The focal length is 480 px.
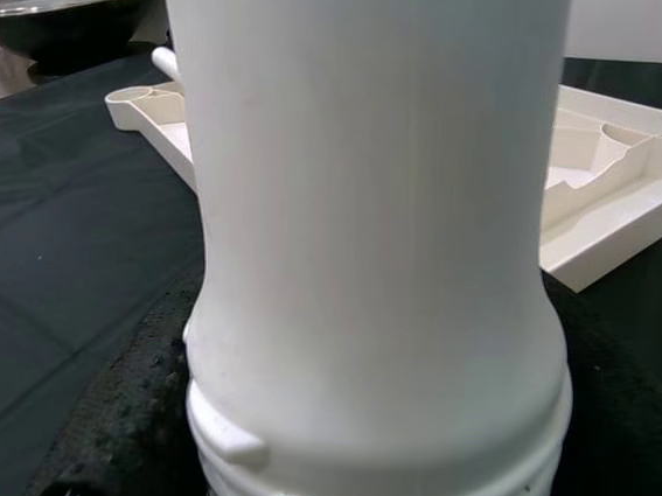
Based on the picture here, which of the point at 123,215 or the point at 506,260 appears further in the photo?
the point at 123,215

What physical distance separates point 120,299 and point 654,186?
0.381 metres

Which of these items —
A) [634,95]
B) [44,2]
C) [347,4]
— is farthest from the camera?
[44,2]

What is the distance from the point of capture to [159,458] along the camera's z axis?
0.191 feet

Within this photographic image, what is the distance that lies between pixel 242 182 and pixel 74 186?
41.7cm

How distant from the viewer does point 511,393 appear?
0.061 m

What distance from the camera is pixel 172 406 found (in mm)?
61

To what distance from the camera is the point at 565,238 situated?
0.308m

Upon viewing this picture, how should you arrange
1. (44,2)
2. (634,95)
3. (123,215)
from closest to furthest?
1. (123,215)
2. (634,95)
3. (44,2)

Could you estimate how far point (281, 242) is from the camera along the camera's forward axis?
0.060 meters

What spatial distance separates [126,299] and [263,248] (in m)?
0.262

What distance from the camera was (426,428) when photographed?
5.9cm

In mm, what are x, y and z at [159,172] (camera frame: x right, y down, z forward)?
(-157, -69, 428)

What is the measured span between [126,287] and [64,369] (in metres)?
0.065

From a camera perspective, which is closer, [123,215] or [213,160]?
[213,160]

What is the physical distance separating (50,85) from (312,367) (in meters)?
0.759

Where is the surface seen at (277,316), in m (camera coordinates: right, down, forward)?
(-0.007, 0.009, 0.061)

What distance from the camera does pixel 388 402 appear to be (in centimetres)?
6.0

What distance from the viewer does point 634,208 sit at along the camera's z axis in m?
0.333

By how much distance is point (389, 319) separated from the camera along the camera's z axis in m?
0.061

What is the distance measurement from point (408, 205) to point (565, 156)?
1.262ft

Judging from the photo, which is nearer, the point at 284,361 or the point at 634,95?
the point at 284,361

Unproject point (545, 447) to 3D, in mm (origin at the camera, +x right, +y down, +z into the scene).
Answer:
(28, 26, 62)
